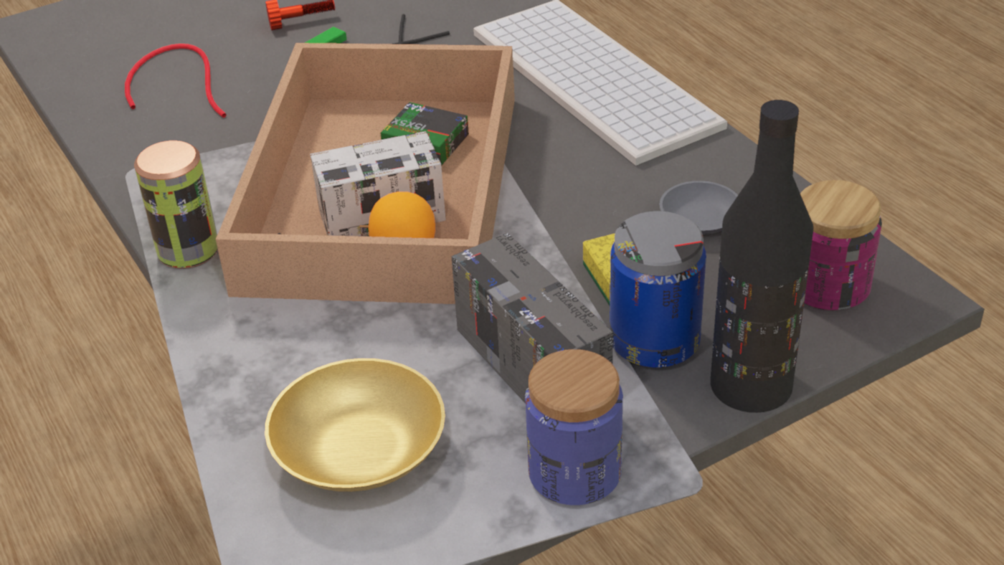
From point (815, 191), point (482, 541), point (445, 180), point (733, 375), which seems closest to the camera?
point (482, 541)

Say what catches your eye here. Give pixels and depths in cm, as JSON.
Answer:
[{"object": "can", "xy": [177, 203], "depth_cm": 139.4}, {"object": "keyboard", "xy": [602, 82], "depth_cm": 167.2}]

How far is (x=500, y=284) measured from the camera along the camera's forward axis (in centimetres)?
126.3

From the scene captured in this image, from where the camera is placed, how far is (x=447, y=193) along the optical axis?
5.019ft

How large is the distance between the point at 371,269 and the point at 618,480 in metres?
0.345

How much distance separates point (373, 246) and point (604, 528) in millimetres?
1110

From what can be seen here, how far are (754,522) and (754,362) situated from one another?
1.167m

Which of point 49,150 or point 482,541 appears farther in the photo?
point 49,150

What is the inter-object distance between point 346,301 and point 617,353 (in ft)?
0.932

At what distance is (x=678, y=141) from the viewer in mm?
1578

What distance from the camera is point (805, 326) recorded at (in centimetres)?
134.6

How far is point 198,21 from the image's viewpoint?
6.107 ft

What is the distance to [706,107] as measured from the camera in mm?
1624

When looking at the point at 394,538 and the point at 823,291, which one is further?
the point at 823,291

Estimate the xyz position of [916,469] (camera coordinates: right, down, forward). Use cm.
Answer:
(71.6, 32.4, 239.5)

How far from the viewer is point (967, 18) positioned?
3568 mm

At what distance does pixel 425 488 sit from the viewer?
1.203 metres

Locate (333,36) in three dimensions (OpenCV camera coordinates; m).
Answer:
(-0.217, -0.319, 1.790)
